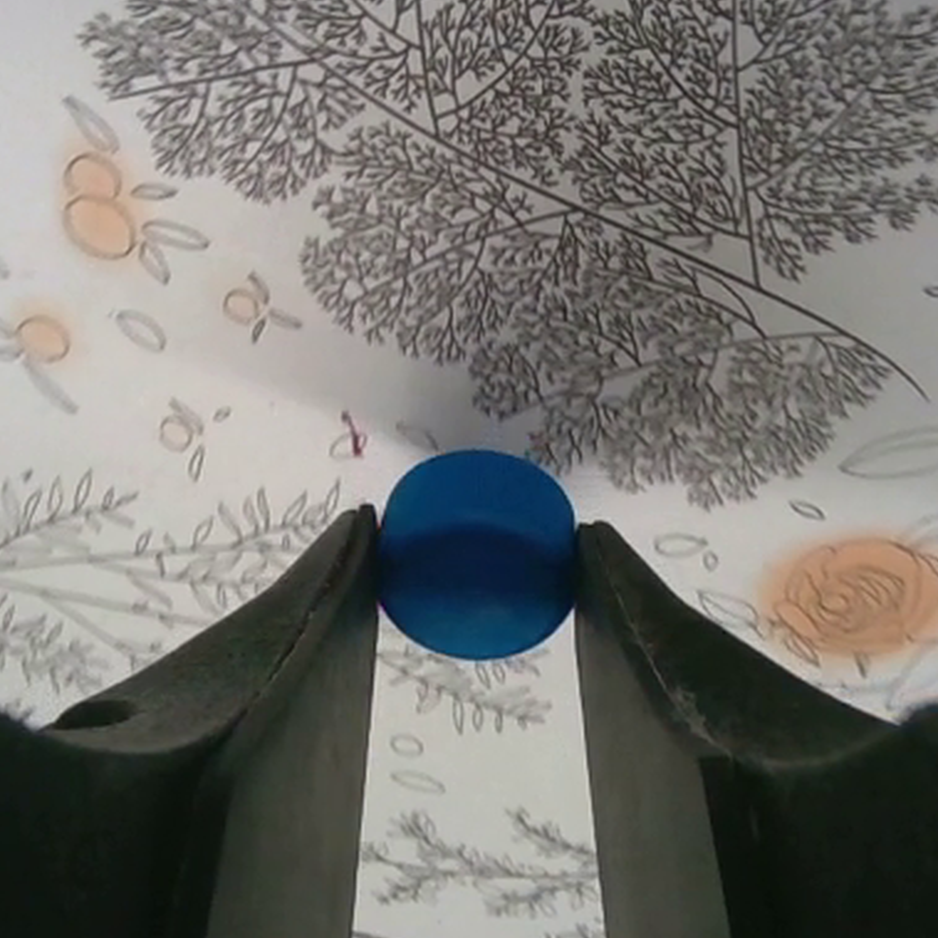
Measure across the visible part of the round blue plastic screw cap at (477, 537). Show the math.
Actual span ≈ 3.1 cm
Edge pixels: (477, 451), (477, 659)
Span in pixels = 659 - 451 = 208 px
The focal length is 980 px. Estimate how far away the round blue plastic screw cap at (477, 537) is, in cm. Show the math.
Depth = focal length × actual span / span in pixels = 980 × 3.1 / 208 = 14.6 cm
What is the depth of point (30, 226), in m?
0.152
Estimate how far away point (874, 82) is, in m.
0.129
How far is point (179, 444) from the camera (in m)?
0.169
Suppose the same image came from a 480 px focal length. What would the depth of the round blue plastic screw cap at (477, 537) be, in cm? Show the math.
Depth = focal length × actual span / span in pixels = 480 × 3.1 / 208 = 7.2 cm
